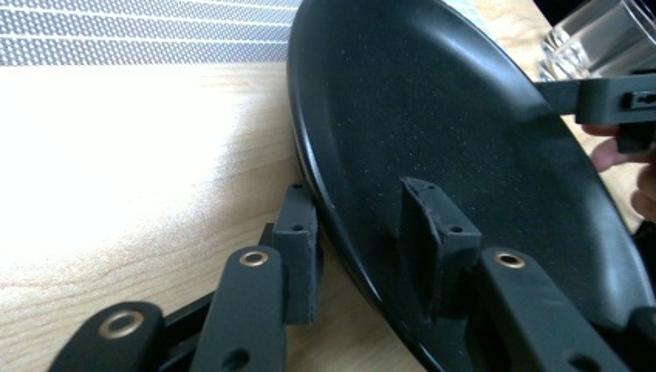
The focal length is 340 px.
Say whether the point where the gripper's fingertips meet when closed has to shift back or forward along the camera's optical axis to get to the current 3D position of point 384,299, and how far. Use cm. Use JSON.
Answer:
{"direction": "back", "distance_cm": 2.8}

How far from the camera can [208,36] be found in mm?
160

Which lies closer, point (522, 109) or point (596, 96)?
point (596, 96)

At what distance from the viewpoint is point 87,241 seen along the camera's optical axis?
10.4 cm

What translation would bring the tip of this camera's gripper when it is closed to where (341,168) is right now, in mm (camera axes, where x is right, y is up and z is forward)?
(-5, 14, 3)

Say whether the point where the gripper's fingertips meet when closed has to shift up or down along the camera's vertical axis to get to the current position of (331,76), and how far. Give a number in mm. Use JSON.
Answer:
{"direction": "up", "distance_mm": 54}

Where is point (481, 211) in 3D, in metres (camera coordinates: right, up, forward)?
(0.081, -0.013, 0.178)

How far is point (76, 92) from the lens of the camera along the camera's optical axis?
0.394ft

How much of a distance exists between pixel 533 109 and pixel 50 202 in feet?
0.837

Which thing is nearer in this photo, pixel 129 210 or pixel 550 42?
pixel 129 210

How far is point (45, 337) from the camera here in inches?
3.56

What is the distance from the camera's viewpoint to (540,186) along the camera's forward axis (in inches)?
8.02

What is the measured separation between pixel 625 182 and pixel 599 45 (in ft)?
0.485

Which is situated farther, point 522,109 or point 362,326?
point 522,109

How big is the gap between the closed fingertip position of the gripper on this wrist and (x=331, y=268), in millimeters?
35

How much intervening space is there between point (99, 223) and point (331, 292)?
8.7cm

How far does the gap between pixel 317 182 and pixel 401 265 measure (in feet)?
0.122

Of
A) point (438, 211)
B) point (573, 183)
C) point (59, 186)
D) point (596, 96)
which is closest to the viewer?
point (438, 211)

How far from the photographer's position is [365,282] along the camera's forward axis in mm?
86

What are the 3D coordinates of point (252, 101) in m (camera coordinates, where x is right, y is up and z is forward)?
(-0.036, 0.040, 0.158)

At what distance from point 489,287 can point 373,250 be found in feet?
0.132

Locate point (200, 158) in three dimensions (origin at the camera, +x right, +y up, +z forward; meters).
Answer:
(-0.051, 0.011, 0.133)

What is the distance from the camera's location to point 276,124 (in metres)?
0.159

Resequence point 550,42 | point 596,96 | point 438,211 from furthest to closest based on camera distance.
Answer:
point 550,42
point 596,96
point 438,211

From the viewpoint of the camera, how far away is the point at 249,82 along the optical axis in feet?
0.528

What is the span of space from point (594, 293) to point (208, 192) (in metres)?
0.198

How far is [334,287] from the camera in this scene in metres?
0.139
